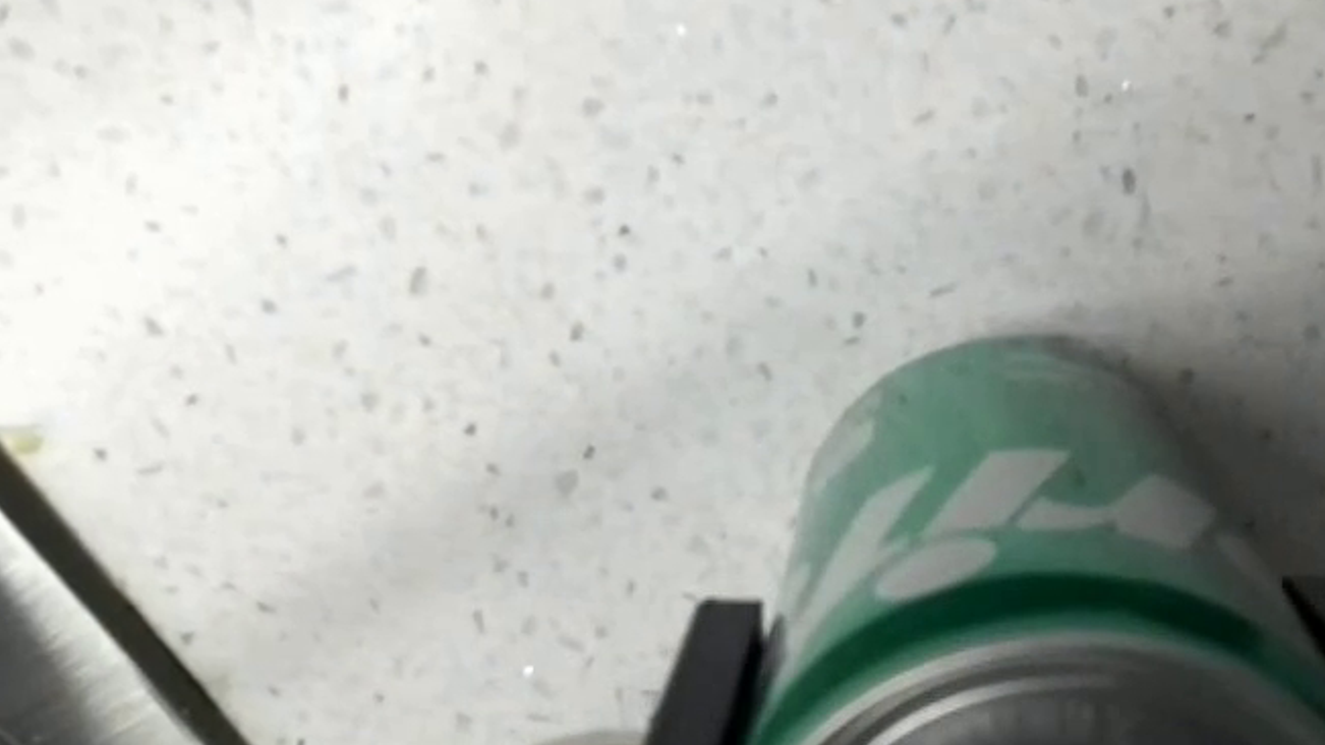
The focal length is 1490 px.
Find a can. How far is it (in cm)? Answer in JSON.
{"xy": [1059, 743], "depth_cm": 12.6}
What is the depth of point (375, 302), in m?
0.222
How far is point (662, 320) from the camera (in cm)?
21.6
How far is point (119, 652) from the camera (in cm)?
24.1
